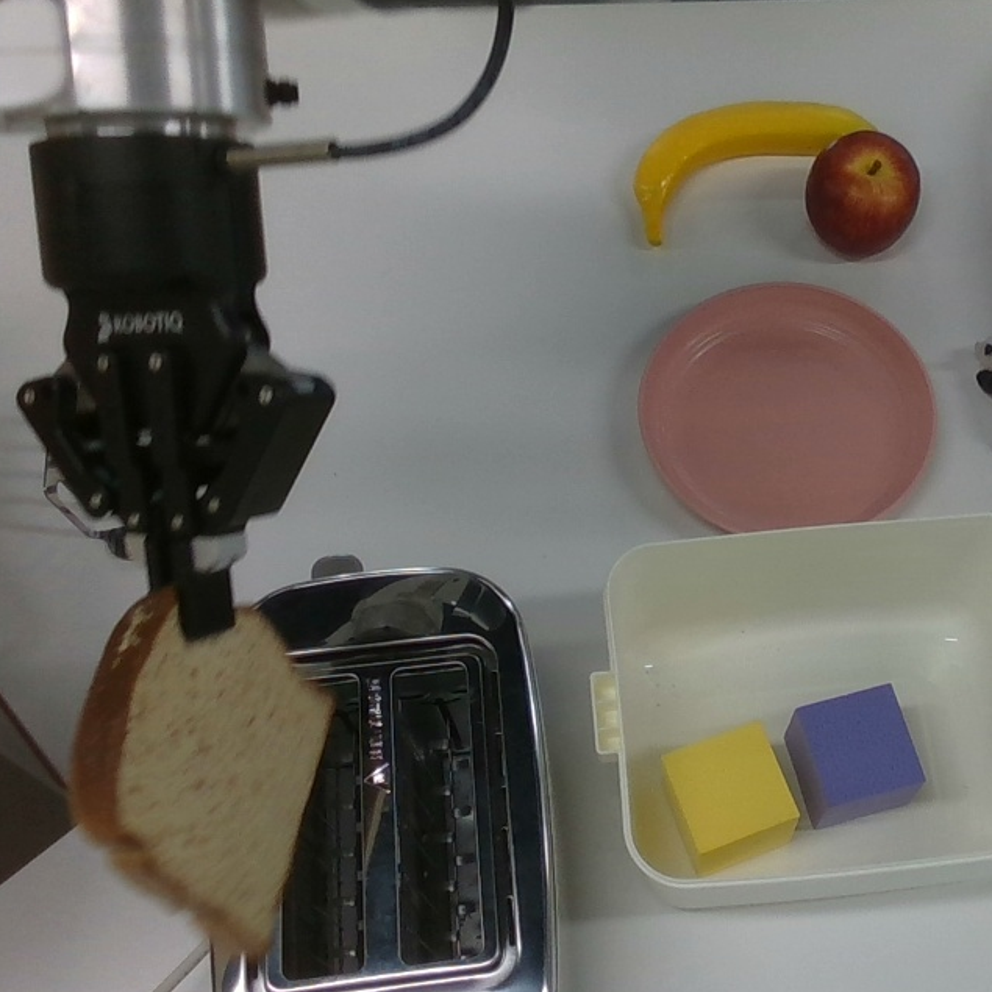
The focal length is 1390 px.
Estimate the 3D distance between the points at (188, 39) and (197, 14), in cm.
0.9
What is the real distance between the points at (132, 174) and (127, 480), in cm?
11.0
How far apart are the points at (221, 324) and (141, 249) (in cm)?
3.4
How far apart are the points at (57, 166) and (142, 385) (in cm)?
7.6
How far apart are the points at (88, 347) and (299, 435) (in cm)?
8.7
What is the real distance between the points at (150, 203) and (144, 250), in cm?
1.5
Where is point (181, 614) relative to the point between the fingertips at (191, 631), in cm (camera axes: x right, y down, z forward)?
0.2, -0.7, -1.5
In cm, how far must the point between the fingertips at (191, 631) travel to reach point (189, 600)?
2.0
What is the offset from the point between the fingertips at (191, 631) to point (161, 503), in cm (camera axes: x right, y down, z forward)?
-0.9, -4.7, -0.4
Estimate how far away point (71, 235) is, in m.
0.460
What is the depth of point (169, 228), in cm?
46.0
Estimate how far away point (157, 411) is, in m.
0.483
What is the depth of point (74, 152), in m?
0.454
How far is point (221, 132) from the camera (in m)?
0.478
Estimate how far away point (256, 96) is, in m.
0.478
